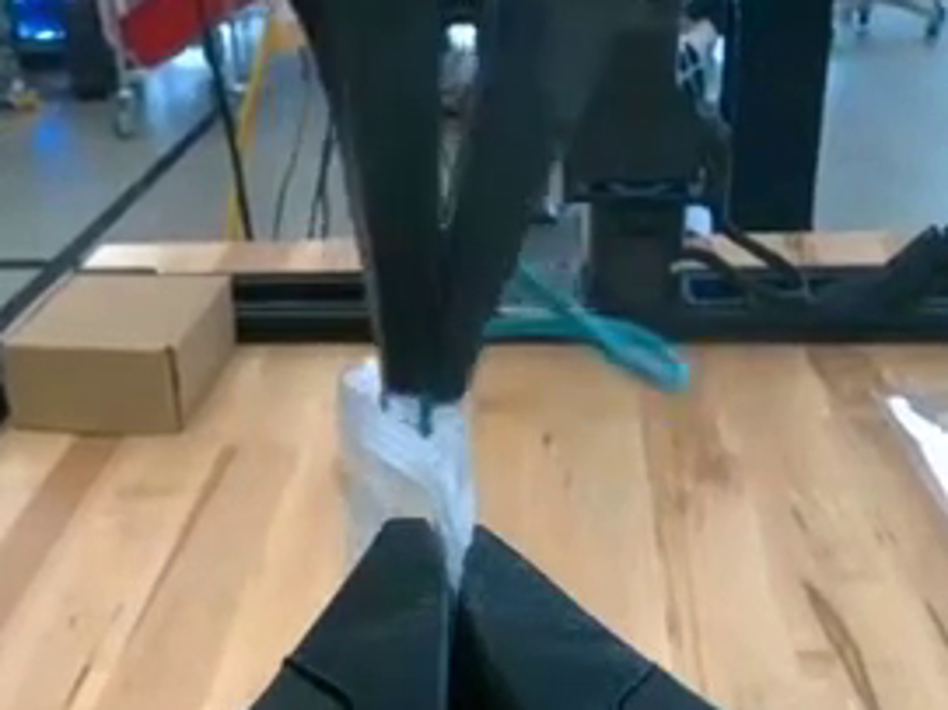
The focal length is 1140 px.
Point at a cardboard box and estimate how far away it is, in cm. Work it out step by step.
Position in the image: (120, 348)
Edges: (1, 353), (229, 353)
Apparent size = 229 - 1 = 228 px
True size ≈ 12.9 cm
Distance from the camera = focal length × true size / apparent size = 1140 × 12.9 / 228 = 64.5 cm
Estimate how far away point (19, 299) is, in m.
2.78
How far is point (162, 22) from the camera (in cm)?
362.4
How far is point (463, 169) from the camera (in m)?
0.14
